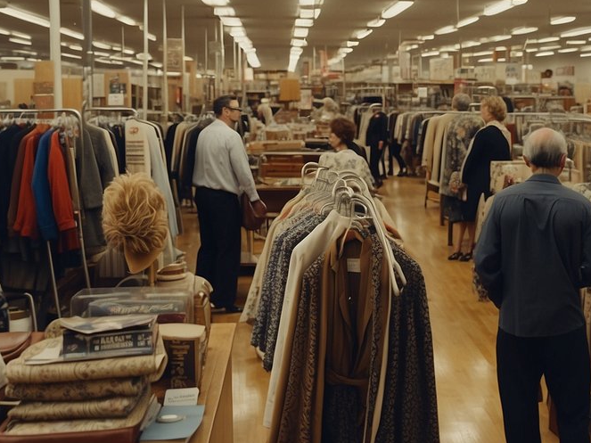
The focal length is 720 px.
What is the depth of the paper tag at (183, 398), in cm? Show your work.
Edges: (163, 398), (198, 396)
True size ≈ 12.5 cm
Apparent size = √((198 − 163)² + (398 − 396)²) = 35 px
Distance from the camera = focal length × true size ÷ apparent size = 720 × 12.5 ÷ 35 = 257.1 cm
